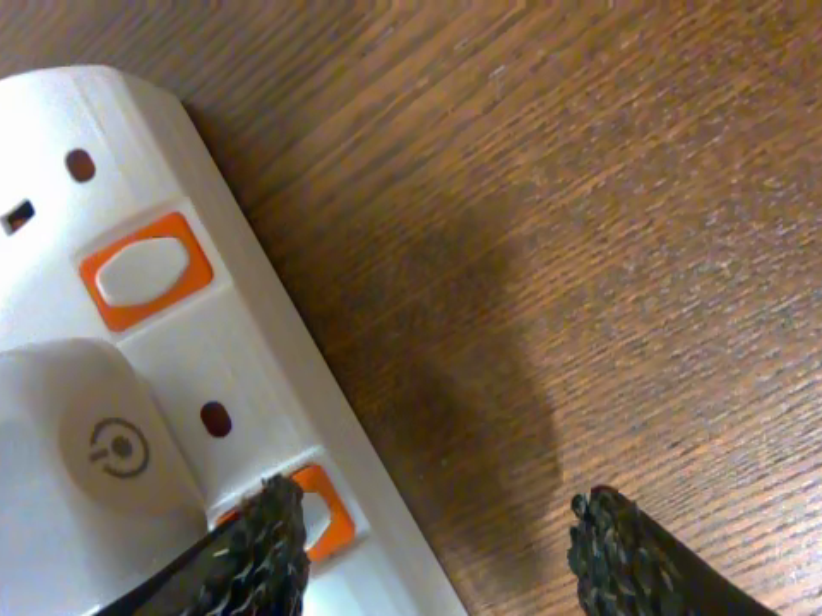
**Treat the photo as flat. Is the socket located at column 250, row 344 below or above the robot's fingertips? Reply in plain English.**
In the photo, the socket located at column 250, row 344 is above the robot's fingertips.

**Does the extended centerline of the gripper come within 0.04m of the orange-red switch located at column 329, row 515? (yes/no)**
yes

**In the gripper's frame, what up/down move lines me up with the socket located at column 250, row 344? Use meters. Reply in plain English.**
In the end effector's frame, the vertical correction needed to align with the socket located at column 250, row 344 is 0.022m up.

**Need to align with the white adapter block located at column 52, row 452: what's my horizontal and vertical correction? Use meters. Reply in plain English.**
I'd say 0.052m to the left and 0.023m up.

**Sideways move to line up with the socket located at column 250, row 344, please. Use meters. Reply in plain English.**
Roughly 0.037m to the left for the socket located at column 250, row 344.

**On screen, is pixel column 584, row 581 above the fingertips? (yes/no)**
No.

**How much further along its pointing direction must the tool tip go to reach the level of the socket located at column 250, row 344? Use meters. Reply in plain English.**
About 0.019m.

